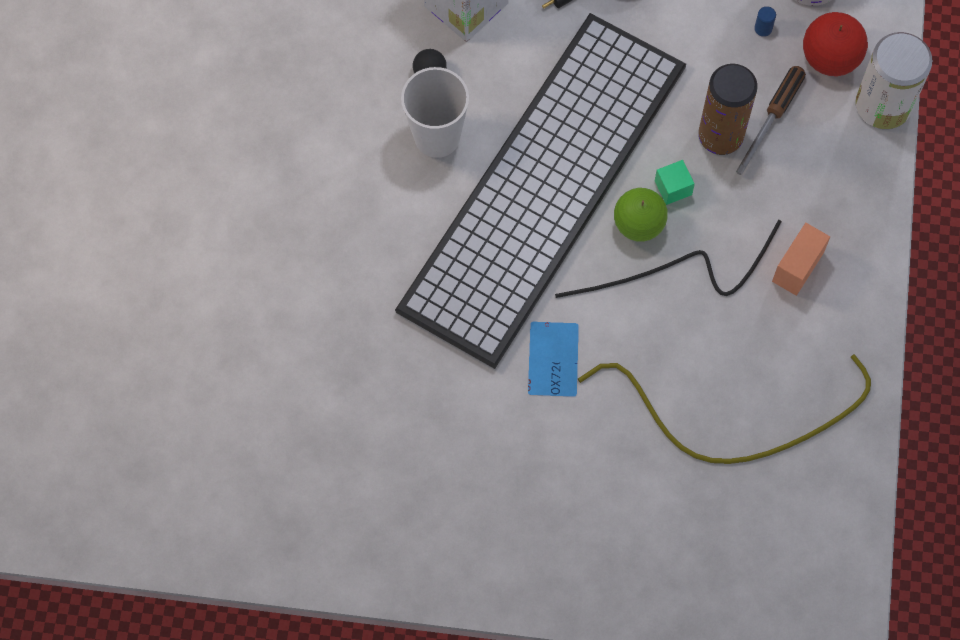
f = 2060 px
- What's farther from the viewpoint: the block at (674, 182) or point (933, 6)?
1. the block at (674, 182) 2. point (933, 6)
- 2
- Given 1 m, is the screwdriver at (776, 109) nearer the camera than that?
1. Yes 2. No
- 2
- Could you tell me how far apart the block at (674, 182) and the screwdriver at (776, 109) really are?
1. 0.16 m 2. 0.28 m
- 1
- What's the camera depth reading for the can at (727, 108)?
1. 3.70 m 2. 6.06 m 3. 2.25 m 4. 1.37 m
- 3
